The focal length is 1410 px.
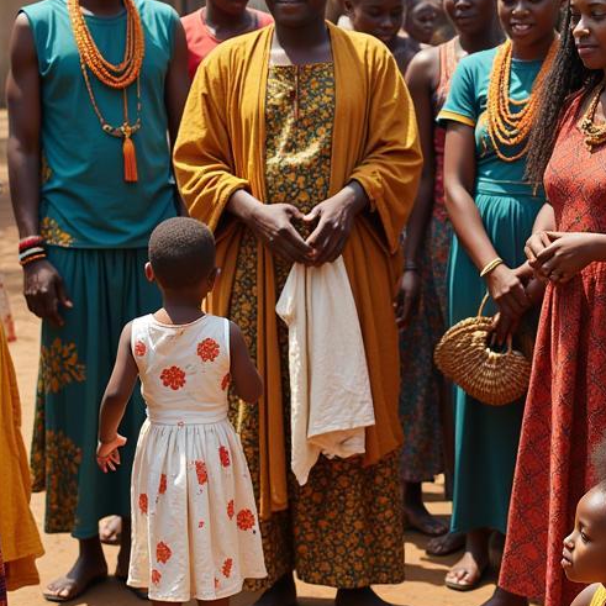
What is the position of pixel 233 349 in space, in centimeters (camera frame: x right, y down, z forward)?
(-23, 15, 462)

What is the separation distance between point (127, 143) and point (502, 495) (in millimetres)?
2060

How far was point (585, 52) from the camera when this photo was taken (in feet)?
14.4

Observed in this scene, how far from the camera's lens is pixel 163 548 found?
15.0 ft

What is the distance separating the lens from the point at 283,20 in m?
5.18

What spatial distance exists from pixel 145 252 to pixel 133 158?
0.38 meters

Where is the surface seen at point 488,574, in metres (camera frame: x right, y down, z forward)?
(0.78, 1.14, 5.89)

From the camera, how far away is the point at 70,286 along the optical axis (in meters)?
5.78

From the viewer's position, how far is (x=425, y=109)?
634 cm

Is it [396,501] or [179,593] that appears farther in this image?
[396,501]

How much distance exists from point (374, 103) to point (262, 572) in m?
1.81

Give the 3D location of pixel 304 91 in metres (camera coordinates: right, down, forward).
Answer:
(0.01, -0.78, 5.21)

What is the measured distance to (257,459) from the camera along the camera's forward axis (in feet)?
17.4

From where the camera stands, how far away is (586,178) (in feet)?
14.5

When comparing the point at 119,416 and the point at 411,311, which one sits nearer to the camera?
the point at 119,416

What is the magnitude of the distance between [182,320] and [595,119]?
1477 mm

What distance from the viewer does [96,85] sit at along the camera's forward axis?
18.7ft

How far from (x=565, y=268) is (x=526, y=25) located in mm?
1152

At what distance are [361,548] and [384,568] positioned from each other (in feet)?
0.44

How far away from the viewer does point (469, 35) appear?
6.33m

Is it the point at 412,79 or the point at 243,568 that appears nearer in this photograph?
the point at 243,568
